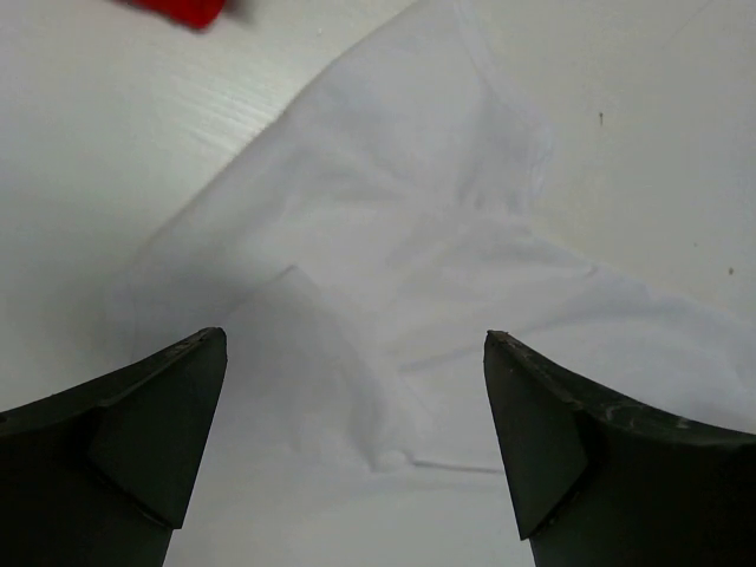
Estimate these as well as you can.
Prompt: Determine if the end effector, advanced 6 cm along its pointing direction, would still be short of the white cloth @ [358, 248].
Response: yes

